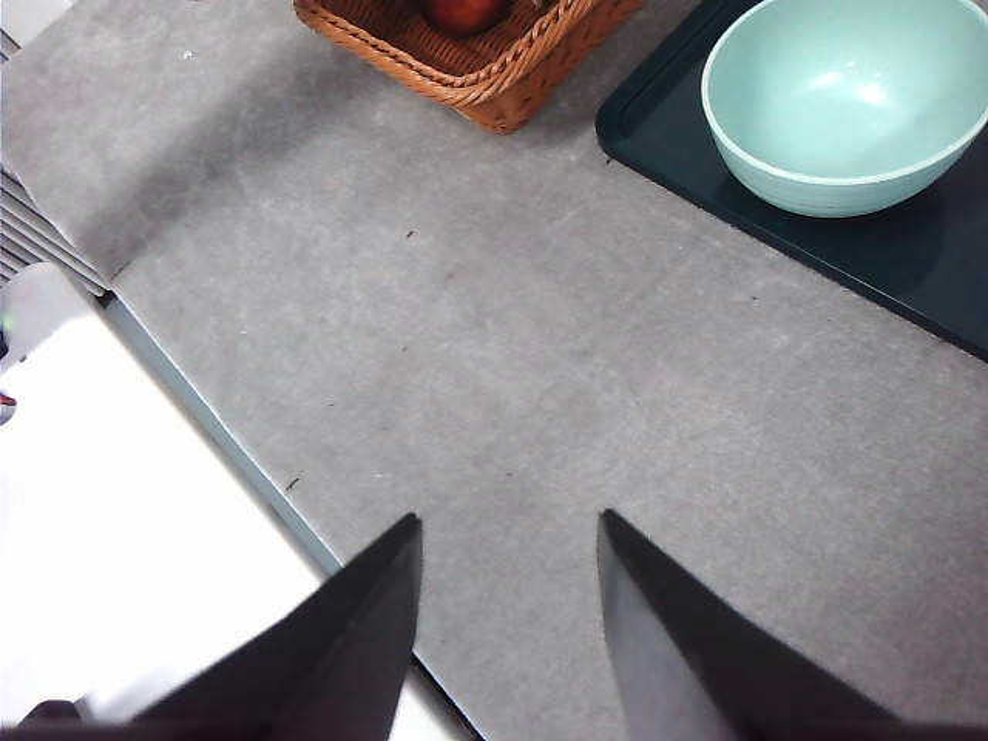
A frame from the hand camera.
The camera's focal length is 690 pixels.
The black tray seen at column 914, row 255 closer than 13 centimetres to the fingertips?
no
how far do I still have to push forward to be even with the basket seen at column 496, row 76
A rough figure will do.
28 centimetres
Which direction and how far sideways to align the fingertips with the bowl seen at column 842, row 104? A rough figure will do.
17 centimetres to the right
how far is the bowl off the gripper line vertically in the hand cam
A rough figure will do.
7 centimetres up
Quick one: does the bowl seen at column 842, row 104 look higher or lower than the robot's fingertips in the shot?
higher
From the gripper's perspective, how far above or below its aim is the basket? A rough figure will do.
8 centimetres up
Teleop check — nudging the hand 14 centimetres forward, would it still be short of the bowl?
yes
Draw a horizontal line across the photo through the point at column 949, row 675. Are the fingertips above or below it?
above
